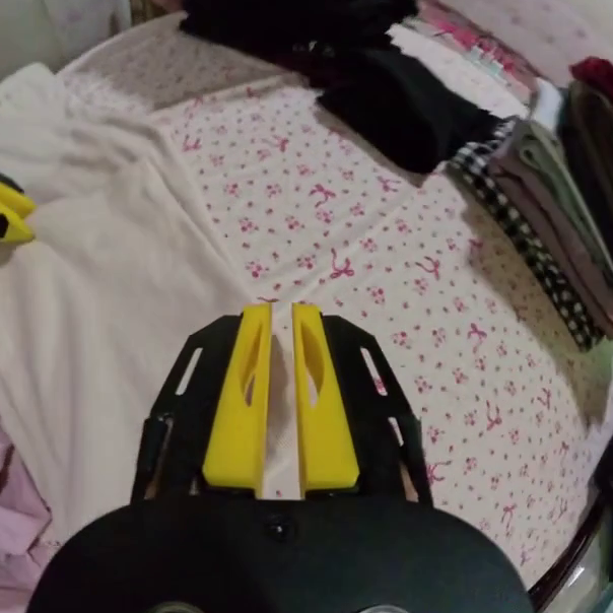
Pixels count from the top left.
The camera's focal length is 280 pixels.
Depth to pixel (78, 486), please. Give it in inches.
8.4 inches
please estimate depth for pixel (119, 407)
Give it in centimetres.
25.5 centimetres
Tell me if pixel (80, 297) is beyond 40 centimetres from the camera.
no
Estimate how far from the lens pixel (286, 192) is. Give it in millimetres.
384 millimetres
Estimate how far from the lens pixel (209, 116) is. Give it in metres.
0.406 metres
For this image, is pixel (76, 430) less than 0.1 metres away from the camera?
no
